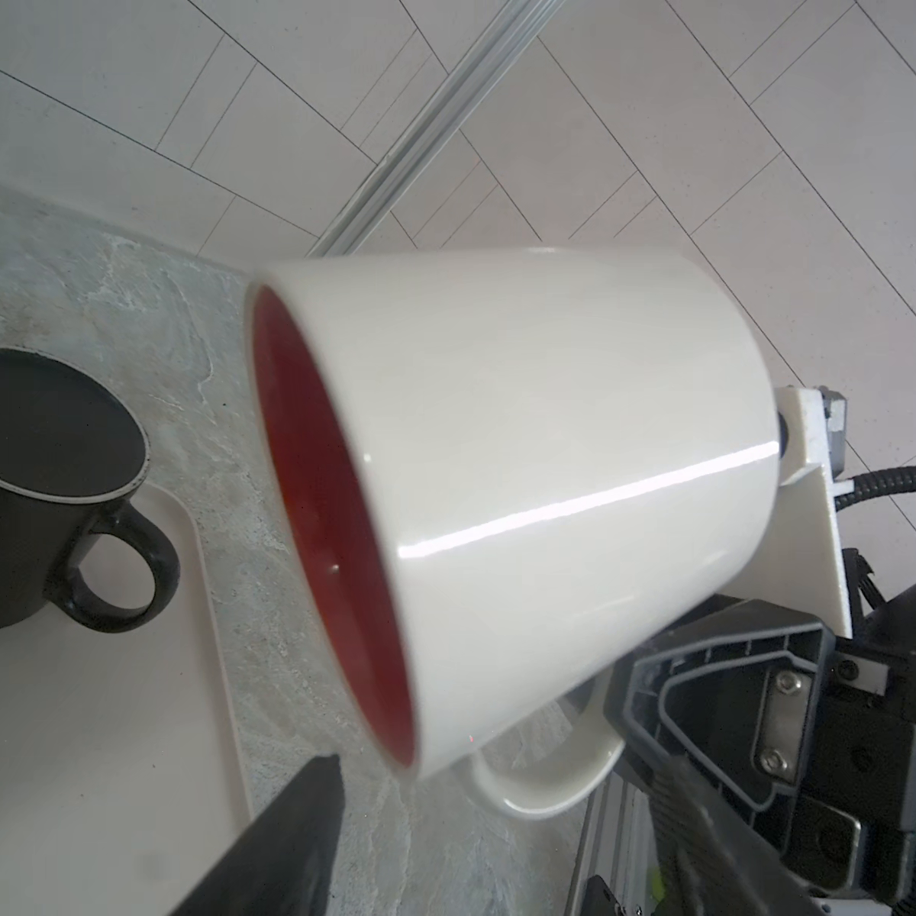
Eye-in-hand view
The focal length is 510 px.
Q: Would turning the camera to the left make the black mug at column 11, row 462 drift toward the edge of the frame?
A: no
Q: If a sonar at the camera pinged, whose echo would come back last, the white mug at column 519, row 411 or the black mug at column 11, row 462?
A: the black mug
Q: If the white mug at column 519, row 411 drifted to the left in the image and the black mug at column 11, row 462 didn't move, would the two get closer horizontally?
A: yes
Q: Starting at the camera, which would the arm touch after the shorter straight move, the white mug at column 519, row 411 or the black mug at column 11, row 462?
A: the white mug
